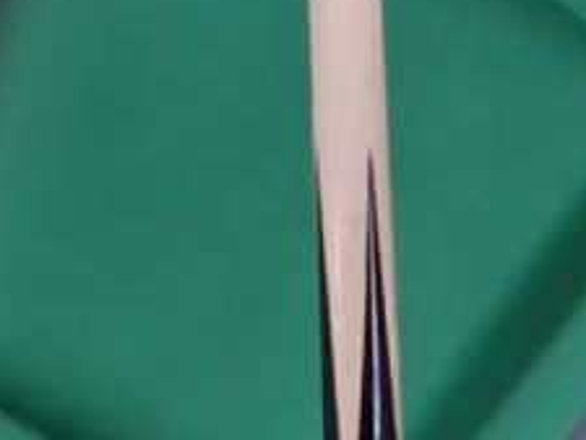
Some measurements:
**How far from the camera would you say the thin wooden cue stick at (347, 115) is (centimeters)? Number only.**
16.5

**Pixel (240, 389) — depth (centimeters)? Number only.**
32.8

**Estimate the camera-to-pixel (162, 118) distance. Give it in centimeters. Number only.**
31.7

